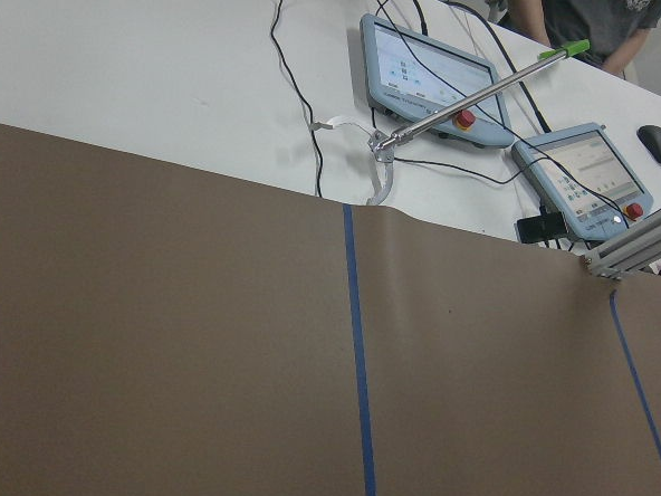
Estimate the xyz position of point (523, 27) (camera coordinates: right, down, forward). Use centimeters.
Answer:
(56.7, -65.0, 154.2)

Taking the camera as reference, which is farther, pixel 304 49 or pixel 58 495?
pixel 304 49

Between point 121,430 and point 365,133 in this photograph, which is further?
point 365,133

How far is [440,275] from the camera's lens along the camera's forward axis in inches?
23.38

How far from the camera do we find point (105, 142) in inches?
23.94

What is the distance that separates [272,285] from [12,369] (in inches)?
8.64

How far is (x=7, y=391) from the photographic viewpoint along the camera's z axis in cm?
35.8

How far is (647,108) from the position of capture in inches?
53.11

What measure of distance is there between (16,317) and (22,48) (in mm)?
399

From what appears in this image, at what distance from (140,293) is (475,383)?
34.4 centimetres

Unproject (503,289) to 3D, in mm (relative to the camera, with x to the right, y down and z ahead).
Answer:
(208, 50, 628)

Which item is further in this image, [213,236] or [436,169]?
[436,169]

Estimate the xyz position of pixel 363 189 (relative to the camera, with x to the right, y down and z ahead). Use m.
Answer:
(0.048, -0.085, 0.756)

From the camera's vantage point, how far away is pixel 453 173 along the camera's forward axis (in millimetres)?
867

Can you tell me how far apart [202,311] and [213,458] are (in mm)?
121

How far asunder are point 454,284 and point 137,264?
345 millimetres

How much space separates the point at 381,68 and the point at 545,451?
625 millimetres

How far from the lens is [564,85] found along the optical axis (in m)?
1.20

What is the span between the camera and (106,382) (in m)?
0.39

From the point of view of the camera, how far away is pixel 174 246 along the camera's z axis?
46.8 centimetres

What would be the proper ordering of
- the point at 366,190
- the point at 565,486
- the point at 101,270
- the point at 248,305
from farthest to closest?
the point at 366,190, the point at 565,486, the point at 248,305, the point at 101,270

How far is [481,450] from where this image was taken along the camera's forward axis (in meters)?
0.50

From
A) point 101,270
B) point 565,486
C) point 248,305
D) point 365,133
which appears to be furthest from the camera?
point 365,133
